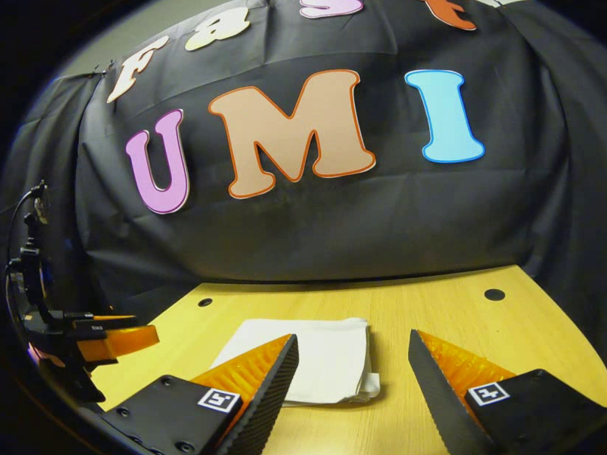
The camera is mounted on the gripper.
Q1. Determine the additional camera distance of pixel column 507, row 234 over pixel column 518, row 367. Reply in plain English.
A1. Something like 10.5 inches.

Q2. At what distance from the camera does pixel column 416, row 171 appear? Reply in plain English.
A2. About 18.5 inches.

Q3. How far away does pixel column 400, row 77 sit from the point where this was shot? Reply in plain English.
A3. It's roughly 16.6 inches from the lens.

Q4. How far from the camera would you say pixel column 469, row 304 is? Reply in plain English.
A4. Its depth is about 16.0 inches.

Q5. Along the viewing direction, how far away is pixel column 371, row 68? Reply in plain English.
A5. It's roughly 16.6 inches from the lens.

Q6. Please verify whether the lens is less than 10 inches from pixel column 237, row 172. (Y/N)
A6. N.

